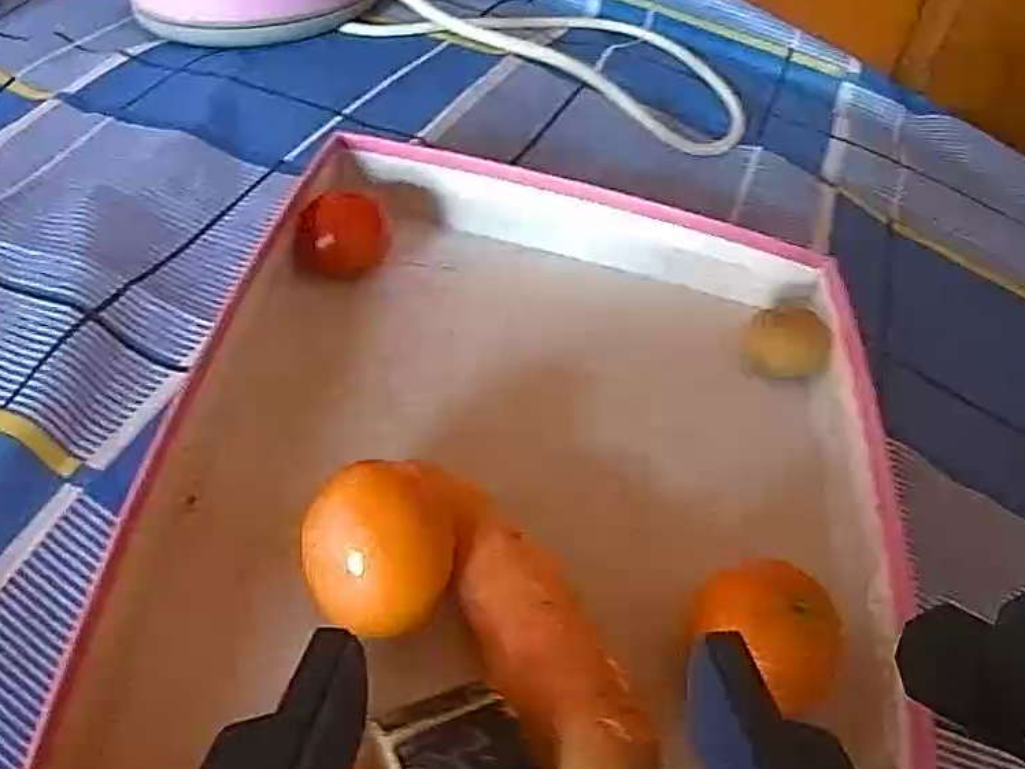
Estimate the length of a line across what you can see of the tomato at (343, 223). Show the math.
Real size ≈ 3.0 cm
Edges: (343, 189), (343, 281)
Size in pixels = 281 - 189 = 92 px
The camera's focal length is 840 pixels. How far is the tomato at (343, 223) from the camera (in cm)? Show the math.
Distance from the camera = focal length * real size / size in pixels = 840 * 3.0 / 92 = 27.4 cm
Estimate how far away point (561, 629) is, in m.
0.175
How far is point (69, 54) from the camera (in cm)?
35.7
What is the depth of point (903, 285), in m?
0.355
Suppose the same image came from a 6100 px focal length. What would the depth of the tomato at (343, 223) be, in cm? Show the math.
Distance from the camera = focal length * real size / size in pixels = 6100 * 3.0 / 92 = 198.9 cm
